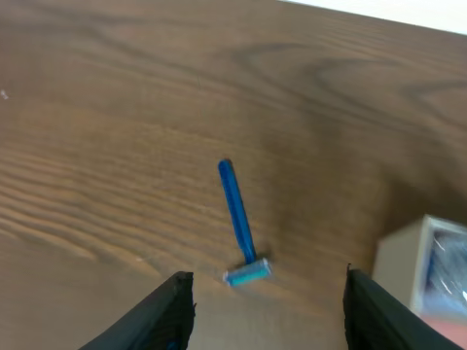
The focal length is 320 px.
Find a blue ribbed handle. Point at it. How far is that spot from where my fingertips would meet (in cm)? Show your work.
Where the fingertips would meet: at (259, 287), depth ≈ 9.5 cm
Blue ribbed handle: at (226, 169), depth ≈ 31.0 cm
Forward = object depth - fingertip depth = 31.0 - 9.5 = 21.5 cm
Right of the fingertips ≈ -3.5 cm
Down from the fingertips ≈ -4.0 cm
Distance = √(forward² + right² + down²) = √(21.5² + (-3.5)² + (-4.0)²) = 22.1 cm
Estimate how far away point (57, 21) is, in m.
0.381
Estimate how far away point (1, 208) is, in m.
0.297
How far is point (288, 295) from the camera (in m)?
0.273
